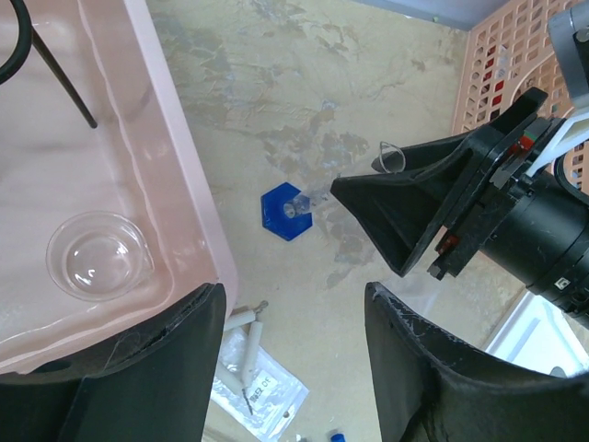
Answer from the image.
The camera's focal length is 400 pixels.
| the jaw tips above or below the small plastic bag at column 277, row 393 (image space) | Above. |
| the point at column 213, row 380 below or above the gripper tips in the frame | Below. |
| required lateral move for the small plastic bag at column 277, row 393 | Left. |
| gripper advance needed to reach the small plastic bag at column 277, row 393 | 4.6 cm. |
